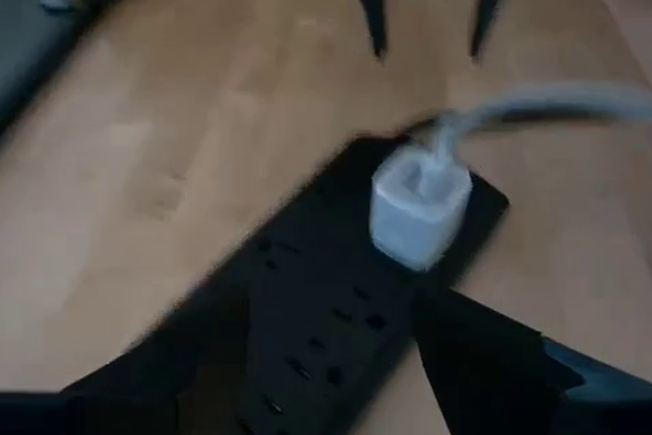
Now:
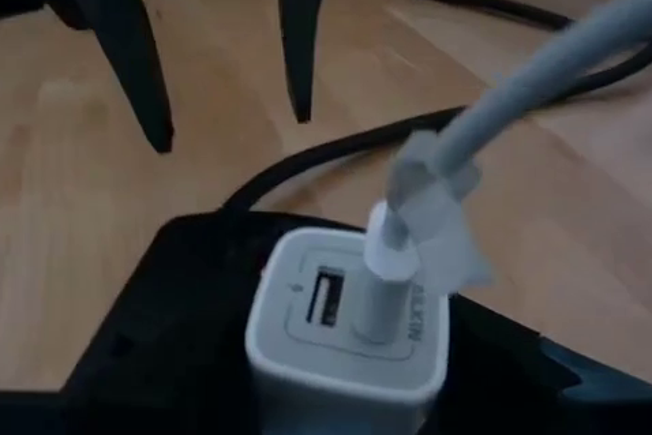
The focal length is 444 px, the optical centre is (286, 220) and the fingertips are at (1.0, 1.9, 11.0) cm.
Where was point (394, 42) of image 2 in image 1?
[584, 31]
